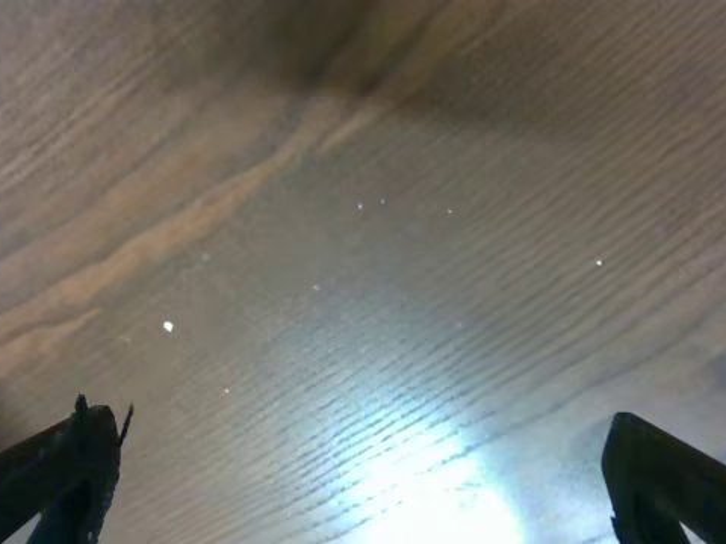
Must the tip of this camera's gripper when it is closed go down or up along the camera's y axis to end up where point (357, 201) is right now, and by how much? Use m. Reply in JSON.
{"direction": "up", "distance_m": 0.068}

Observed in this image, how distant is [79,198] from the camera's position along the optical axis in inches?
9.68

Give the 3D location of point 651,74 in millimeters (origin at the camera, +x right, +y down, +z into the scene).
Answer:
(127, -87, 215)

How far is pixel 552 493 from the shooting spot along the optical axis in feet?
0.80

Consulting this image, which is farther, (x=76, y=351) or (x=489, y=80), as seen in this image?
(x=76, y=351)

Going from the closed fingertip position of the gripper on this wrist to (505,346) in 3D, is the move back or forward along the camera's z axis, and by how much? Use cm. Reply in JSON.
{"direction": "forward", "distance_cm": 14.1}

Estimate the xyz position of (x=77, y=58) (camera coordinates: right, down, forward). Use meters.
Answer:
(-0.140, -0.105, 0.237)

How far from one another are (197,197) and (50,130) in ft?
0.27

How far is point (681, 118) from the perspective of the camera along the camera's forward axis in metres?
0.22

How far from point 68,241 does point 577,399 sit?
0.27m

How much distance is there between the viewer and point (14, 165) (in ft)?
0.81

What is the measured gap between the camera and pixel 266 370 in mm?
248

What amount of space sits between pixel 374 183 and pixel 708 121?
150 millimetres

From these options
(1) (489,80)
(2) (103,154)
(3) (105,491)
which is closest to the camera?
(3) (105,491)

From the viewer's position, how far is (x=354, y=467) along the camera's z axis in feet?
0.82

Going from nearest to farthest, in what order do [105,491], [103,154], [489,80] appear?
[105,491]
[489,80]
[103,154]

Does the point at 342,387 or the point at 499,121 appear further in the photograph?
the point at 342,387

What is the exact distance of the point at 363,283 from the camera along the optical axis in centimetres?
23.8

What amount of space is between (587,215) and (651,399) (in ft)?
0.31

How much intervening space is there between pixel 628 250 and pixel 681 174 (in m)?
0.04

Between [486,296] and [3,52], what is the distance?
26.6 cm

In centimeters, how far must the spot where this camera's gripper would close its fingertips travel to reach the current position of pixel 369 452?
16.5

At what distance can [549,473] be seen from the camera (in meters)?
0.24

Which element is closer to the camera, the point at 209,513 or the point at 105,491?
the point at 105,491

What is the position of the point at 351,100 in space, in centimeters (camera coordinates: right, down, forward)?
(-0.5, -8.0, 22.8)

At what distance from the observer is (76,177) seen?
0.802ft

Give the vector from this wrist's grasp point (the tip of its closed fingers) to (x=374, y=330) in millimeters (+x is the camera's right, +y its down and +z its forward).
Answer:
(6, -6, 146)
